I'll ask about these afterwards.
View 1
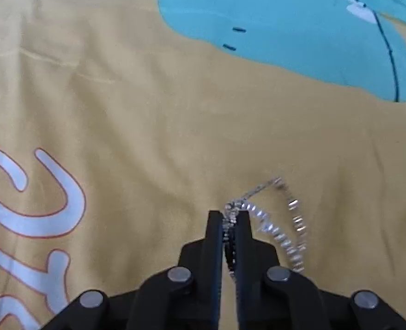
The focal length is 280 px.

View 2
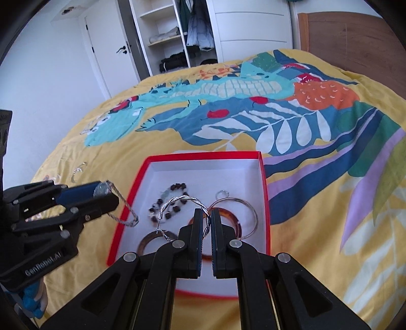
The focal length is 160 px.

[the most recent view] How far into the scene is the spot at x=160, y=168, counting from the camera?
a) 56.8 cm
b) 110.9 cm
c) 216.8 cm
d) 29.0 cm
d)

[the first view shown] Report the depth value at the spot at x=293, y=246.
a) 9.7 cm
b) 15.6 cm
b)

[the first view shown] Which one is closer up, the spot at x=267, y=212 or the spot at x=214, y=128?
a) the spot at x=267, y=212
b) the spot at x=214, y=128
a)

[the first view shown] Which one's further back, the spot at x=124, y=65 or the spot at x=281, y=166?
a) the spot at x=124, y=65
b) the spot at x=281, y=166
a)

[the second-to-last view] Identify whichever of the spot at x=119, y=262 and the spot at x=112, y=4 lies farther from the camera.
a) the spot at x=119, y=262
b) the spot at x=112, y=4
b)

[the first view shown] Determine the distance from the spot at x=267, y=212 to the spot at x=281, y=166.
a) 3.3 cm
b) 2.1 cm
a)

